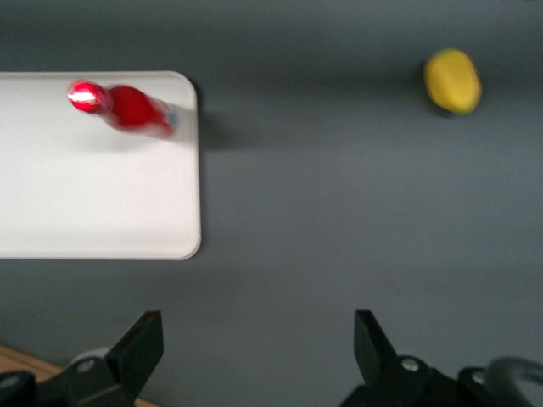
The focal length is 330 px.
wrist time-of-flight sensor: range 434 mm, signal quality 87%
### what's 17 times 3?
51

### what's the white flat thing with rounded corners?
a tray

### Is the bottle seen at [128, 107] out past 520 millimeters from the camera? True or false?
false

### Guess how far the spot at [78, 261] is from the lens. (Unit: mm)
491 millimeters, roughly.

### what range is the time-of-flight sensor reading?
434 mm

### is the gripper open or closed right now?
the gripper is open.

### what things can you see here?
a red bottle, a white tray, a yellow lemon-like object and black gripper fingers

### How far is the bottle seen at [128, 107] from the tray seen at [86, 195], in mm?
Straight line: 211 millimeters.

